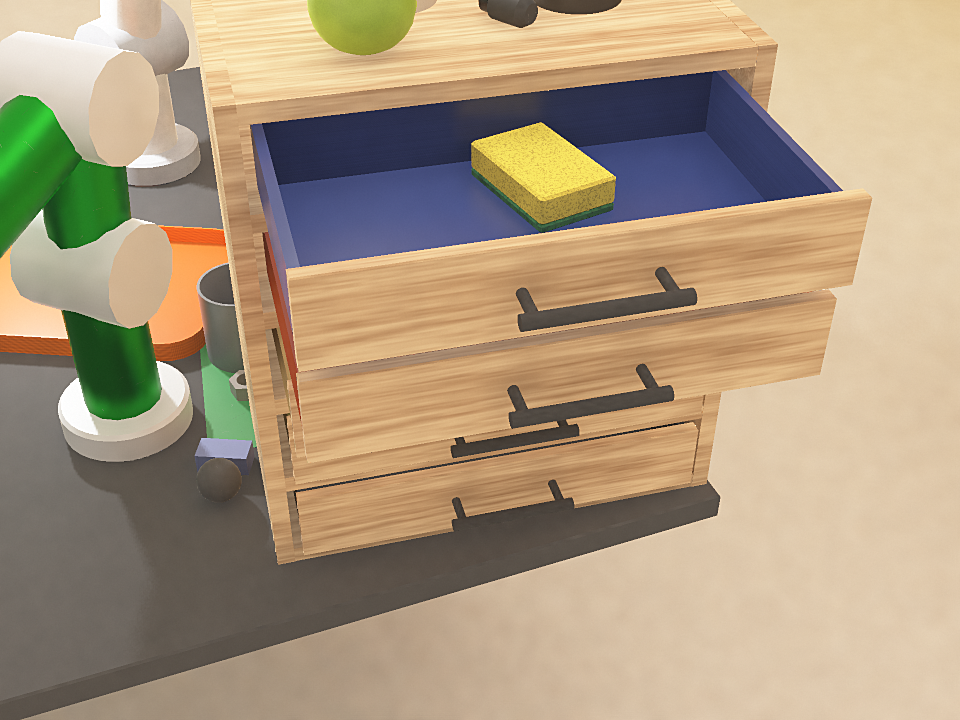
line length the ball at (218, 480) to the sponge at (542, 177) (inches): 18.6
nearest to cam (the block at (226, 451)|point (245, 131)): point (245, 131)
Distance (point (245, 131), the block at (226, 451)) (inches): 13.9
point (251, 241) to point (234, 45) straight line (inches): 5.9
